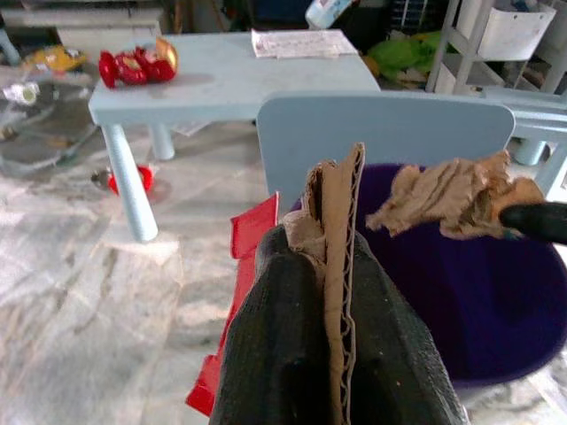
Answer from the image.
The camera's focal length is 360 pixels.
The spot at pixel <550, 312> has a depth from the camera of 342 millimeters.
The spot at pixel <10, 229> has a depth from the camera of 1171 millimeters.
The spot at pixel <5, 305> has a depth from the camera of 975 millimeters.
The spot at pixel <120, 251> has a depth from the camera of 1110 millimeters.
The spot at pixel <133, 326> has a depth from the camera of 938 millimeters.
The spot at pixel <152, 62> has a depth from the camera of 878 millimeters.
